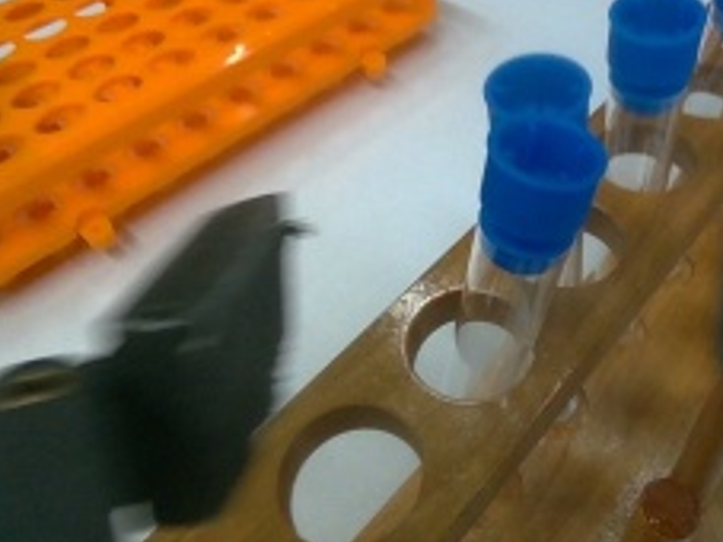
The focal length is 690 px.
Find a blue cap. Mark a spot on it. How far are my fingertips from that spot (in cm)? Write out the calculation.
Where the fingertips would meet: pixel (489, 246), depth ≈ 11.2 cm
Blue cap: pixel (657, 14), depth ≈ 12.0 cm
Forward = object depth - fingertip depth = 12.0 - 11.2 = 0.8 cm
Right of the fingertips ≈ 3.0 cm
Down from the fingertips ≈ -4.0 cm
Distance = √(forward² + right² + down²) = √(0.8² + 3.0² + (-4.0)²) = 5.1 cm
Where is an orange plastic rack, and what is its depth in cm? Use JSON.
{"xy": [106, 81], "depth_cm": 25.7}
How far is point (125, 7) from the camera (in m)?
0.295
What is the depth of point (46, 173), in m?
0.229
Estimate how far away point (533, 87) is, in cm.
10.7
